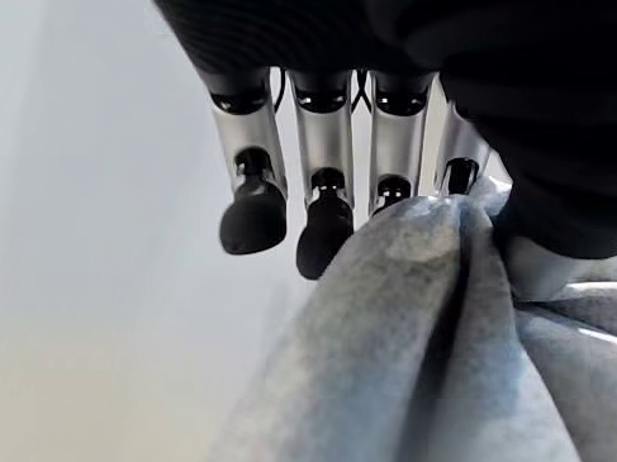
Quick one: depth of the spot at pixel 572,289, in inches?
4 in
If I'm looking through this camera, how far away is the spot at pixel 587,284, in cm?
9 cm
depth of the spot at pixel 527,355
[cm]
8 cm
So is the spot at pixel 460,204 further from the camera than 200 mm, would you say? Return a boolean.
false
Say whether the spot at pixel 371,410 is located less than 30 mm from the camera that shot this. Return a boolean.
false
